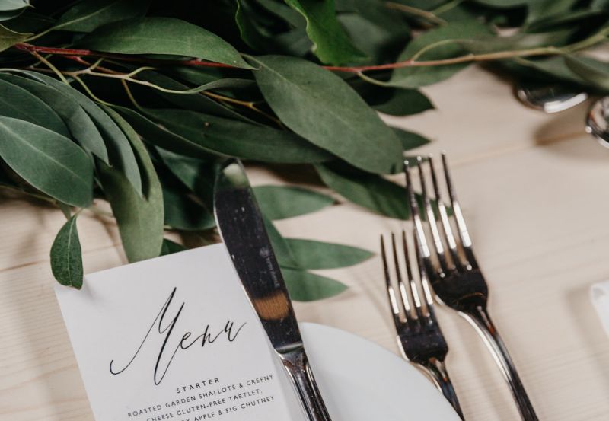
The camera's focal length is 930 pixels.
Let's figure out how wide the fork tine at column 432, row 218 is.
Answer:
0.4 centimetres
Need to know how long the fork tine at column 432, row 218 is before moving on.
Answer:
5.4 centimetres
